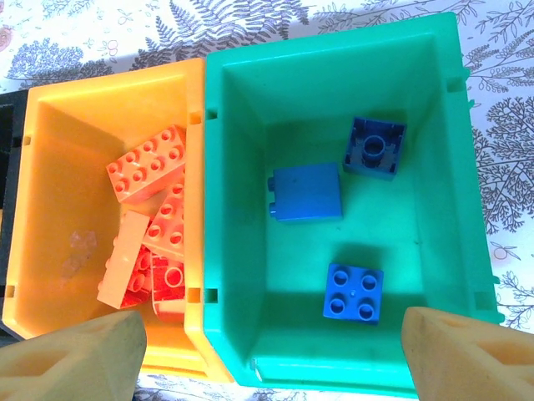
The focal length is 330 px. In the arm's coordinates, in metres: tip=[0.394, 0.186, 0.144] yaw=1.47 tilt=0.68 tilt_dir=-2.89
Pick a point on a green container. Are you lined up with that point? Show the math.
Green container: at (242, 210)
Where the gripper would land if lowered vertically: (324, 290)
Error right in the image ~ -0.037 m
Error up in the image ~ 0.048 m
Image right, in the arm's axes = (cos(yaw), sin(yaw)) = (cos(1.47), sin(1.47)) = (0.101, 0.995)
Image up, in the arm's axes = (-sin(yaw), cos(yaw)) = (-0.995, 0.101)
Move = error right * image right + error up * image up = -0.037 * (0.101, 0.995) + 0.048 * (-0.995, 0.101) = (-0.051, -0.032) m
Target = tip + move = (0.394, 0.186) + (-0.051, -0.032) = (0.343, 0.154) m
Distance to move = sqrt((-0.051)**2 + (-0.032)**2) = 0.060 m
Lined up (within 0.02 m)? 0.060 >= 0.02, so no
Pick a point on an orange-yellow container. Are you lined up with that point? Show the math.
Orange-yellow container: at (58, 167)
Where the gripper would land if lowered vertically: (324, 290)
Error right in the image ~ -0.159 m
Error up in the image ~ 0.080 m
Image right, in the arm's axes = (cos(yaw), sin(yaw)) = (cos(1.47), sin(1.47)) = (0.101, 0.995)
Image up, in the arm's axes = (-sin(yaw), cos(yaw)) = (-0.995, 0.101)
Move = error right * image right + error up * image up = -0.159 * (0.101, 0.995) + 0.080 * (-0.995, 0.101) = (-0.096, -0.150) m
Target = tip + move = (0.394, 0.186) + (-0.096, -0.150) = (0.298, 0.036) m
Distance to move = sqrt((-0.096)**2 + (-0.150)**2) = 0.178 m
Lined up (within 0.02 m)? 0.178 >= 0.02, so no
